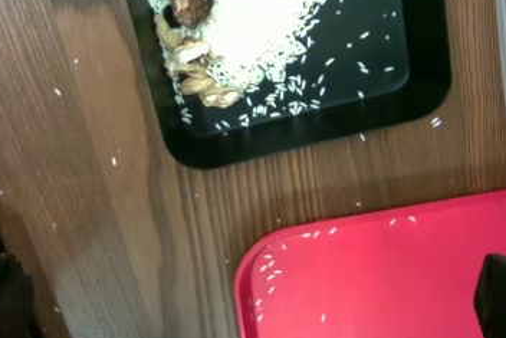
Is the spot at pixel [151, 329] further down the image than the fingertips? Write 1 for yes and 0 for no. 1
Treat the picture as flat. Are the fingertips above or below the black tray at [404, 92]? below
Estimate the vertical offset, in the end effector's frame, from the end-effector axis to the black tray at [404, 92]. down: 6.3 cm
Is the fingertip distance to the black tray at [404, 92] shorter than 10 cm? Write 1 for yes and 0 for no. 0
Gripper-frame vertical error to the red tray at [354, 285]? down: 22.1 cm
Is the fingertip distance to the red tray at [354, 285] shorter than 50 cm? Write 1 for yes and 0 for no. 1
